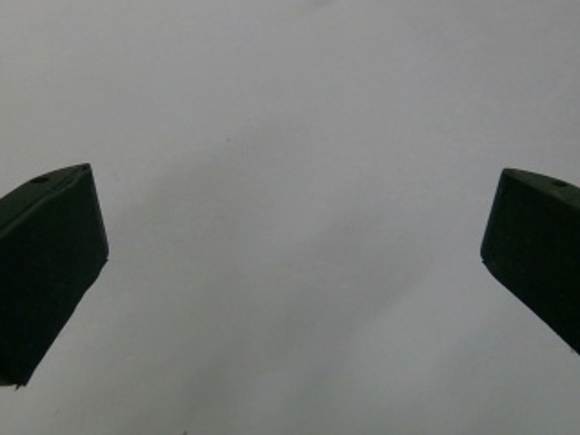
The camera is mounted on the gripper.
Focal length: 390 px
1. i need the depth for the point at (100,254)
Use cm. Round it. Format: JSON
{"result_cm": 9}
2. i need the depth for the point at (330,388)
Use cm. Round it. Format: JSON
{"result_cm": 15}
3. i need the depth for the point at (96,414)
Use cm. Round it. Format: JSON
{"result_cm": 15}
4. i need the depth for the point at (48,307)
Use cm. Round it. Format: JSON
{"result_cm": 7}
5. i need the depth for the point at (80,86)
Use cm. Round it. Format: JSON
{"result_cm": 22}
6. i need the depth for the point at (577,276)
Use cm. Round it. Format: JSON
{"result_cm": 7}
